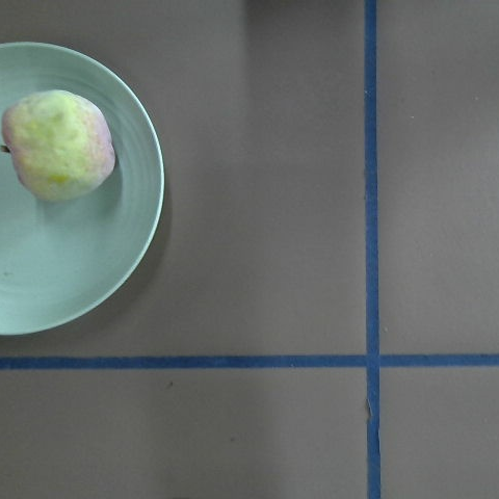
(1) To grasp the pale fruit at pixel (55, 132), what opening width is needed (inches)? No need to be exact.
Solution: Close to 3 inches.
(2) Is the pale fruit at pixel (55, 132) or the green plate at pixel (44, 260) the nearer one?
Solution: That would be the pale fruit.
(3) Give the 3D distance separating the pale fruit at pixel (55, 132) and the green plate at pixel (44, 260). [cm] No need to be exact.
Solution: They're about 11 centimetres apart.
